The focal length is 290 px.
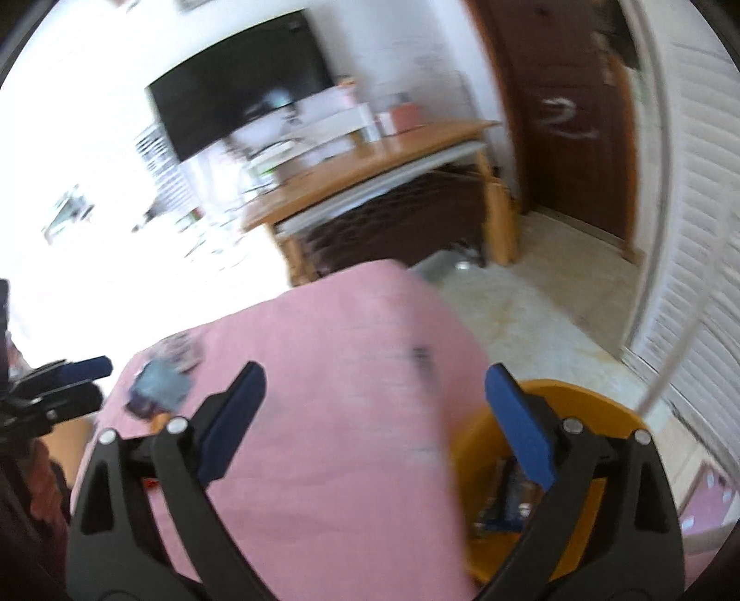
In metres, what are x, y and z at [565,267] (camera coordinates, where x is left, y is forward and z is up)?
(-0.976, 1.223, 0.125)

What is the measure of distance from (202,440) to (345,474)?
12.4 centimetres

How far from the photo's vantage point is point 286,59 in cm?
107.8

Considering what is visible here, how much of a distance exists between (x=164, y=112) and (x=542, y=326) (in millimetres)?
2118

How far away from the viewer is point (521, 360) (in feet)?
3.164

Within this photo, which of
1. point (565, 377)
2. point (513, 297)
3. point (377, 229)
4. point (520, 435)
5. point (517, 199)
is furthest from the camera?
point (517, 199)

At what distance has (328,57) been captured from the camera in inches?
45.60

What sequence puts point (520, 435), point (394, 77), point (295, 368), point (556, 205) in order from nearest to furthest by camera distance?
point (520, 435) → point (295, 368) → point (394, 77) → point (556, 205)

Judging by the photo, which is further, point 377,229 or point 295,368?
point 377,229

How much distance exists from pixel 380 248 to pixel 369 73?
1128 mm

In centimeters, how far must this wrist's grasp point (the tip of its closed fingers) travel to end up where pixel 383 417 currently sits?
7.5

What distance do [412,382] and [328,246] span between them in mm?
990

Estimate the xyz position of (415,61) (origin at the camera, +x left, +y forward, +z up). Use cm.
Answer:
(-25.0, 133.5, 144.0)

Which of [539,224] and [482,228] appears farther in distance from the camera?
[539,224]

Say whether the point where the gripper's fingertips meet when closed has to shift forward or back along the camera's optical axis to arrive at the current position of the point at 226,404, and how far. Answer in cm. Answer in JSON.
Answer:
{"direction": "back", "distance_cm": 4.8}

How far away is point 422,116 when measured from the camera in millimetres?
1523

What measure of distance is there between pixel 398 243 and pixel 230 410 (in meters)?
1.078

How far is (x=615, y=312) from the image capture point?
0.898m

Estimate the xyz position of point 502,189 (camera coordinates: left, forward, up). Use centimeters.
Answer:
(-59.2, 117.1, 47.4)

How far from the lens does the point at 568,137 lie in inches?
43.90

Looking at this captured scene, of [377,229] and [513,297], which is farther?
[513,297]

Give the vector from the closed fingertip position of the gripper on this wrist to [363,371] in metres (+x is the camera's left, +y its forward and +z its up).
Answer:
(0.011, 0.095, -0.028)

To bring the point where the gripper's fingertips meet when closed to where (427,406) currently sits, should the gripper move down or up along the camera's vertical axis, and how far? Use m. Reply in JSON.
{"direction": "down", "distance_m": 0.043}

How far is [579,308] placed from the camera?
3.323ft

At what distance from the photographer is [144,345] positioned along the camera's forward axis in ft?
5.096

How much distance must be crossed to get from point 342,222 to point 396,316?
110.5 cm

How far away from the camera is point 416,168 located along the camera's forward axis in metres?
1.010
